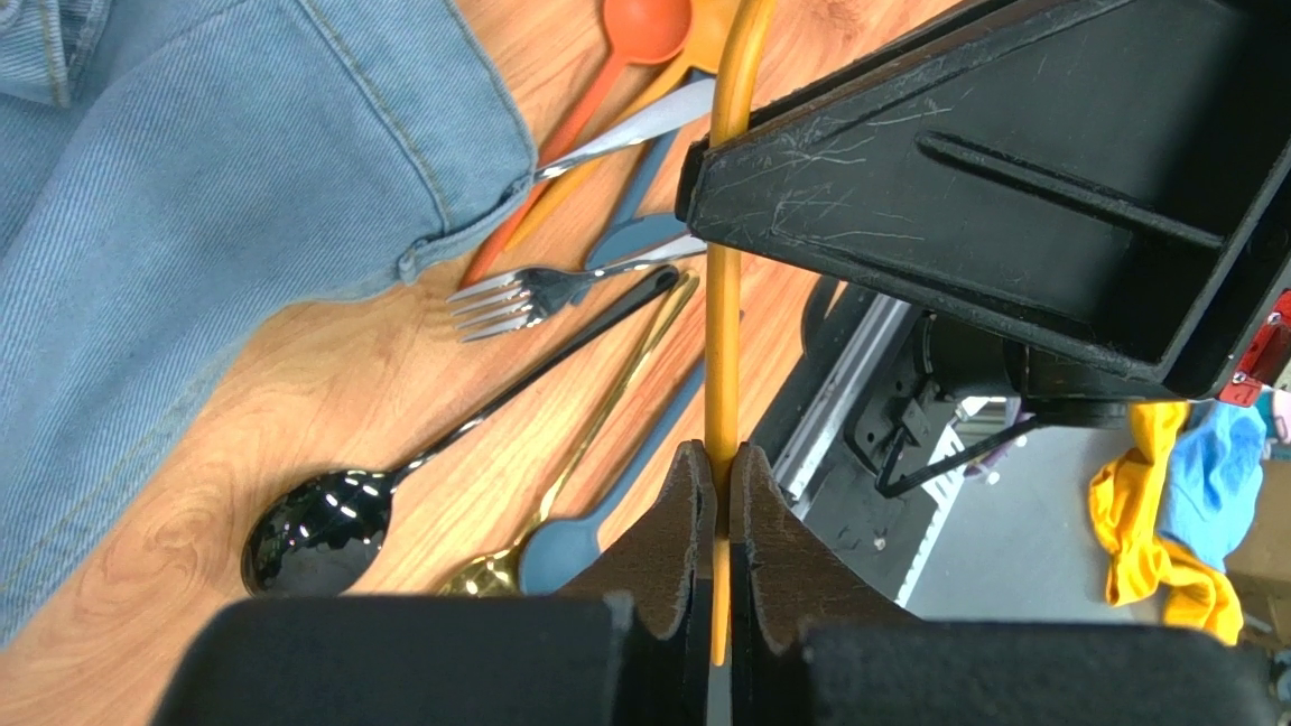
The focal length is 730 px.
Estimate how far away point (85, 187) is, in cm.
18.3
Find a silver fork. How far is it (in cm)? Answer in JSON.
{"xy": [520, 296], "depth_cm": 29.7}
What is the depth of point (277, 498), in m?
0.245
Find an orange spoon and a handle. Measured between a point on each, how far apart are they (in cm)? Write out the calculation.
Orange spoon: at (644, 1), depth: about 32.5 cm
Handle: at (659, 281), depth: about 34.3 cm
Offset across the image: about 12.4 cm
Depth offset = 34.3 - 32.5 = 1.8 cm
Straight-line distance = sqrt(offset across the image^2 + depth offset^2) = sqrt(12.4^2 + 1.8^2) = 12.5 cm
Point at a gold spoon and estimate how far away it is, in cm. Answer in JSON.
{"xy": [480, 576], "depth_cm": 28.2}
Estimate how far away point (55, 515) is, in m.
0.198
